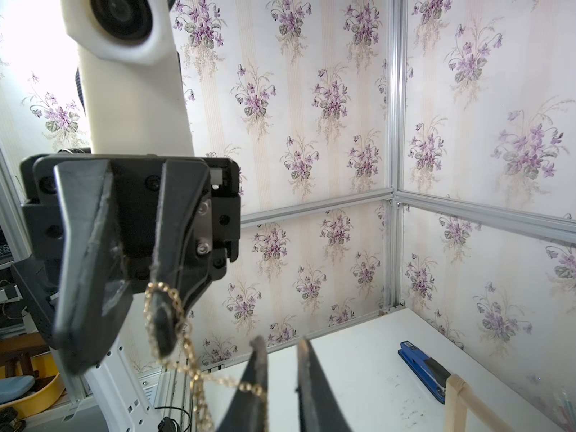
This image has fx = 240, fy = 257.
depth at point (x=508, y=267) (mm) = 575
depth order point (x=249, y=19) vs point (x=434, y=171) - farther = point (x=434, y=171)
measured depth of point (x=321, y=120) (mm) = 725
